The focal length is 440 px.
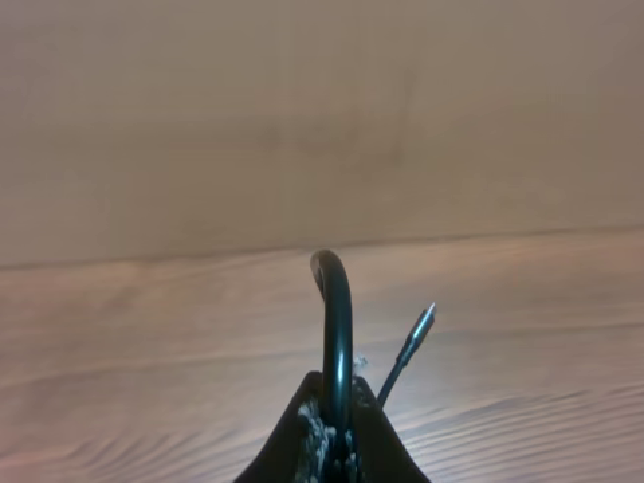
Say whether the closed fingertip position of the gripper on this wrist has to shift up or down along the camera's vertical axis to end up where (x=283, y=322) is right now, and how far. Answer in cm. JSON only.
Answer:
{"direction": "down", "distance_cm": 7.9}

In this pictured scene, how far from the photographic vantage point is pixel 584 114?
51.4 centimetres

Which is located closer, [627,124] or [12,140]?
[12,140]

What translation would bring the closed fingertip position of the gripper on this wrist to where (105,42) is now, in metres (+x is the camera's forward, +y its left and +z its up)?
(0.308, 0.200, 0.215)

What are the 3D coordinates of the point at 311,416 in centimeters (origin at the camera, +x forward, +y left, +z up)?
(7.2, 0.2, -2.9)

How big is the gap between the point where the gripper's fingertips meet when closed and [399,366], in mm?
505

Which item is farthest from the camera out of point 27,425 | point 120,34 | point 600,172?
point 600,172

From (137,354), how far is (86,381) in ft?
0.215

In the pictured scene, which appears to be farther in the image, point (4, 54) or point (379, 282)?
point (379, 282)

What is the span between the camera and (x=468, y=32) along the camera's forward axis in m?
0.421

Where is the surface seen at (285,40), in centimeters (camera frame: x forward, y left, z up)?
(41.5, 3.5, 19.0)

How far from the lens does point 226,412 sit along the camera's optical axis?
0.541 m

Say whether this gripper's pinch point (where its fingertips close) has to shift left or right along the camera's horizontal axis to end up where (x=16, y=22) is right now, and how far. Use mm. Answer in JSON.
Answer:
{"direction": "left", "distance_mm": 264}

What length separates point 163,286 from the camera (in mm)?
641

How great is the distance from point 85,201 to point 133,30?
25.3 cm

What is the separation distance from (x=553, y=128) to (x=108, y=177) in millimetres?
550

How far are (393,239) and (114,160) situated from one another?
406 millimetres

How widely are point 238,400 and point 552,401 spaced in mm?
404

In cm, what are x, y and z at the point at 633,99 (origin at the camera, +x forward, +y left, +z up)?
(50.0, -37.4, 17.0)

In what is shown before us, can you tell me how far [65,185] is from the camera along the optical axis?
0.539 m

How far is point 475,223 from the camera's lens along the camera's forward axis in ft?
2.208

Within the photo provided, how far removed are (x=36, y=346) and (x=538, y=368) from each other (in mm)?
670

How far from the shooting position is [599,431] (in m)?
0.529

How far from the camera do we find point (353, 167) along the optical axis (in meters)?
0.555

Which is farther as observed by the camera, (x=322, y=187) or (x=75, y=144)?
(x=322, y=187)

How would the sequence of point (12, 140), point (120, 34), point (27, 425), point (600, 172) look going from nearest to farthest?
point (120, 34)
point (12, 140)
point (27, 425)
point (600, 172)

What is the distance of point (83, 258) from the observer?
65.6 cm
